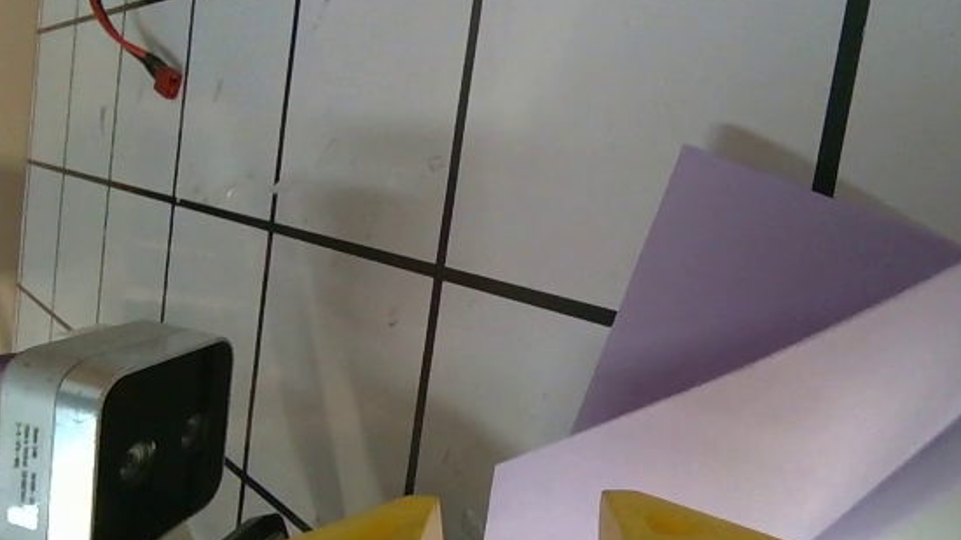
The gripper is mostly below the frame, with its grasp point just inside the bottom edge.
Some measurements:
The lateral move that lines the hand up with the paper seen at (776, 446) is 4.6 cm right.
The fingertips would draw level with the paper seen at (776, 446) after a forward move of 2.8 cm.
